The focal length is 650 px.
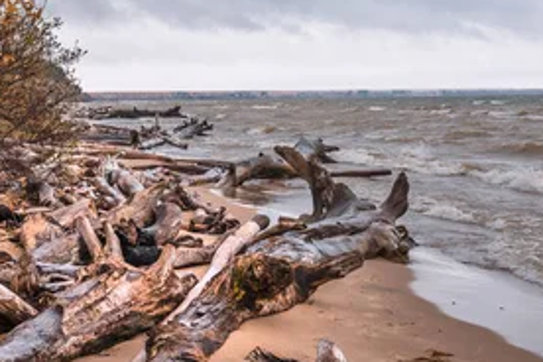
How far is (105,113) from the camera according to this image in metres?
54.2

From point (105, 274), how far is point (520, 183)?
15.3 m

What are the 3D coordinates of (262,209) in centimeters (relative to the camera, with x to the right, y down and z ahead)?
(-21, 61, 1433)

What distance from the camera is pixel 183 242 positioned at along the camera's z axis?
30.0 feet

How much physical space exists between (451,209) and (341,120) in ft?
142

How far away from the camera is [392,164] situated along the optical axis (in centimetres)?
2354

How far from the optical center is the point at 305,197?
16502 mm

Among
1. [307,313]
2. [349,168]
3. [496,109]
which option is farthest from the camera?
[496,109]

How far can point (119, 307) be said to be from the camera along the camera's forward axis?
5146 millimetres

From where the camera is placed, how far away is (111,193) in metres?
12.1

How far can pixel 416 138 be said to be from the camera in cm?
3539

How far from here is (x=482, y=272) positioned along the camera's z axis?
9644 millimetres

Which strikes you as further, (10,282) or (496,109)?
(496,109)

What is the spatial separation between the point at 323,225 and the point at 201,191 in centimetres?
814

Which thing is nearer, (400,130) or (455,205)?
(455,205)

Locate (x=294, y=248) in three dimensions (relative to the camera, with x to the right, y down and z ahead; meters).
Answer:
(0.23, 0.71, 6.96)

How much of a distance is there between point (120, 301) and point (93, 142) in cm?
2031

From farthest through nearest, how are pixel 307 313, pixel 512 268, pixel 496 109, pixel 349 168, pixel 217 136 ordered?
pixel 496 109
pixel 217 136
pixel 349 168
pixel 512 268
pixel 307 313

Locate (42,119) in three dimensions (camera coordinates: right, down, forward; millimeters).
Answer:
(-4020, -1089, 11114)

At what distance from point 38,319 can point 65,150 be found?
26.3 feet

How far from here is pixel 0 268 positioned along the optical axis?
6080mm

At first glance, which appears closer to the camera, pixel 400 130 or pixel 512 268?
pixel 512 268

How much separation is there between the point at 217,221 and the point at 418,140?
24887mm
